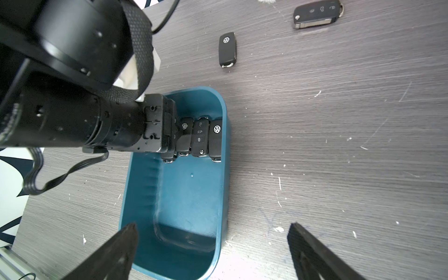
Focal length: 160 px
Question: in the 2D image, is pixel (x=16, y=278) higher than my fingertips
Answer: No.

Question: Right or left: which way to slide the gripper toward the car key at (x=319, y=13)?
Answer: Right, I think.

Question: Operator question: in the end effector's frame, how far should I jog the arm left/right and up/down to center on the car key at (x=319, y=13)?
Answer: You'd move 16.0 centimeters right and 14.6 centimeters up.

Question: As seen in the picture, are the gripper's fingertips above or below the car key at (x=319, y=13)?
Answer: The gripper's fingertips appear below the car key at (x=319, y=13) in the picture.

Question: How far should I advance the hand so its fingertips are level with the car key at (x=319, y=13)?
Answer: Around 24.5 centimeters forward.

